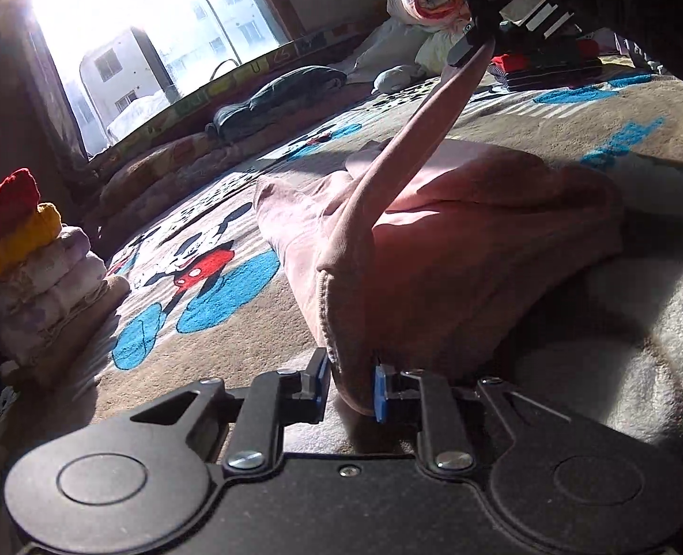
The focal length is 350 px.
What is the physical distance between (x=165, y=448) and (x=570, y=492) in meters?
0.079

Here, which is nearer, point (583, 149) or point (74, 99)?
point (583, 149)

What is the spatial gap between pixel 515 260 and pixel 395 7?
1299 mm

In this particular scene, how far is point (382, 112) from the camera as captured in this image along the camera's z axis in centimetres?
75.7

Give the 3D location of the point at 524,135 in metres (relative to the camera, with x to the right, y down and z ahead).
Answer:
(0.186, -0.145, 0.305)

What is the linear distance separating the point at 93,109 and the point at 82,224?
0.613m

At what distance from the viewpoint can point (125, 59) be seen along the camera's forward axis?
1.354 m

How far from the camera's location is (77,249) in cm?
40.4

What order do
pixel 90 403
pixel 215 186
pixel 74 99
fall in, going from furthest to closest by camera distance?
1. pixel 74 99
2. pixel 215 186
3. pixel 90 403

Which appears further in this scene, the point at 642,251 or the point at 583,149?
the point at 583,149

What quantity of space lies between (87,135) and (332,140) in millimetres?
1509

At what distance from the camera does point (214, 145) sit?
1270mm

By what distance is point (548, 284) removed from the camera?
14.6cm

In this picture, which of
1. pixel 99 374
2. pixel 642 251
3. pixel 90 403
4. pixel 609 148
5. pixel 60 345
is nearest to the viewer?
pixel 642 251

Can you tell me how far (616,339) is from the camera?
0.110m

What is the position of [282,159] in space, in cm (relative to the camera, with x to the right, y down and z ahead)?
(-13.8, -27.2, 77.7)

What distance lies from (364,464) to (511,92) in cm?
60.2

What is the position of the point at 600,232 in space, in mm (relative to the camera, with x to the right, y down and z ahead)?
(140, -24, 153)

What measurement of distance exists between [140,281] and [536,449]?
1.936 feet

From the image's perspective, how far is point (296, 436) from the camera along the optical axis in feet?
0.474

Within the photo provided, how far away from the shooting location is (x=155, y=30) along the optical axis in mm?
1349

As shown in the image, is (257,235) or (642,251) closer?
(642,251)

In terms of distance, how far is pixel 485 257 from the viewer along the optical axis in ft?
0.513
